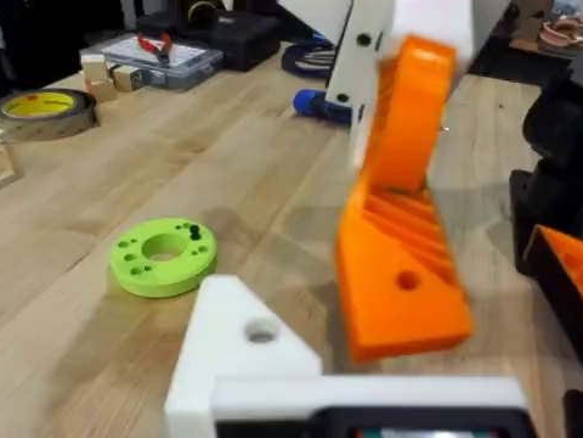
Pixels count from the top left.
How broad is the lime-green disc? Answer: roughly 8.5cm
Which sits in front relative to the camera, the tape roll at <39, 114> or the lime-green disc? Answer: the lime-green disc
